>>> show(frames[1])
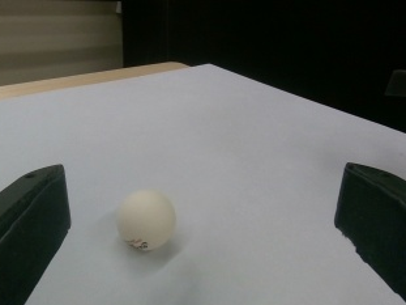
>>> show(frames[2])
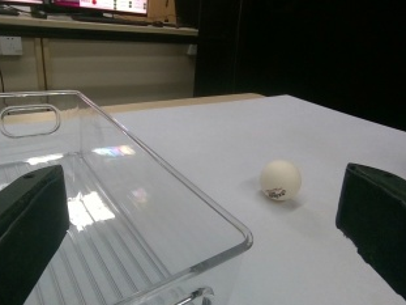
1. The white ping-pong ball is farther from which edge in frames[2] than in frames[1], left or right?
left
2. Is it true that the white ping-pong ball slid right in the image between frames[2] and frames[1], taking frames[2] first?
no
